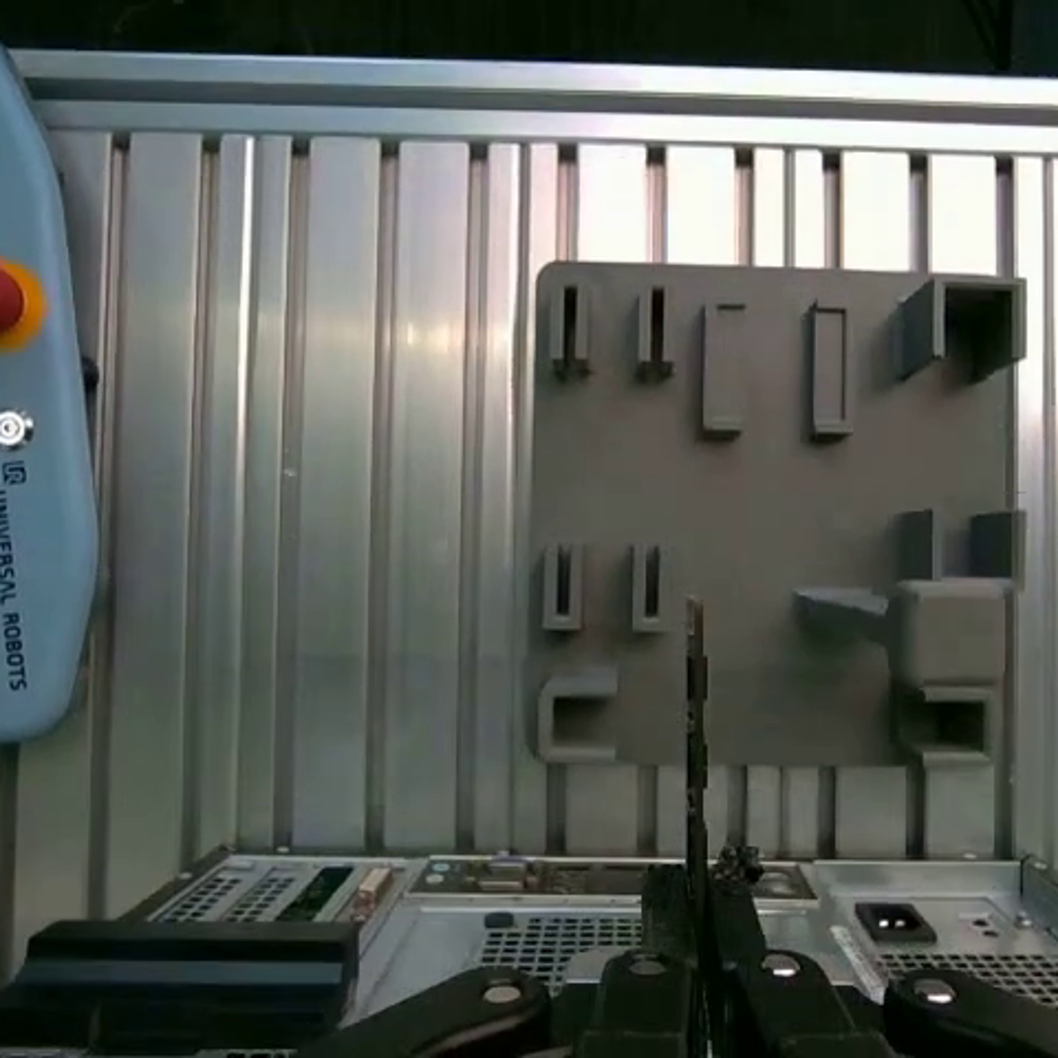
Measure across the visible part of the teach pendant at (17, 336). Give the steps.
Physical size ≈ 26.3 cm
Endpoints: (17, 80), (17, 739)
Size in the image = 739 - 80 = 659 px
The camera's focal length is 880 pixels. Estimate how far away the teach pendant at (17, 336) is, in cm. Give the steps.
Distance from the camera = focal length × physical size / size in the image = 880 × 26.3 / 659 = 35.1 cm
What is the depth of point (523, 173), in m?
0.388
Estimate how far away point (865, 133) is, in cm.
39.0
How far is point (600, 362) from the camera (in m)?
0.376
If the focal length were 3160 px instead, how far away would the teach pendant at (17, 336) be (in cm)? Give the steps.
Distance from the camera = focal length × physical size / size in the image = 3160 × 26.3 / 659 = 126.1 cm
